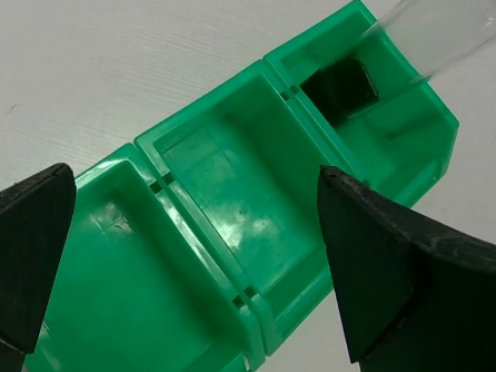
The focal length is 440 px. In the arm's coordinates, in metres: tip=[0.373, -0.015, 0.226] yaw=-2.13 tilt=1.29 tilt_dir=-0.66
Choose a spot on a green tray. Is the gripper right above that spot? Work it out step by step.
Green tray: at (194, 266)
Where the gripper would land: (121, 246)
Error right in the image ~ 0.042 m
Error up in the image ~ -0.018 m
Image right, in the arm's axes = (cos(yaw), sin(yaw)) = (cos(-2.13), sin(-2.13)) = (-0.531, -0.848)
Image up, in the arm's axes = (-sin(yaw), cos(yaw)) = (0.848, -0.531)
Move = error right * image right + error up * image up = 0.042 * (-0.531, -0.848) + (-0.018) * (0.848, -0.531) = (-0.038, -0.026) m
Target = tip + move = (0.373, -0.015) + (-0.038, -0.026) = (0.335, -0.041) m
Length of the move = sqrt((-0.038)**2 + (-0.026)**2) = 0.046 m
Lined up (within 0.02 m)? 0.046 >= 0.02, so no
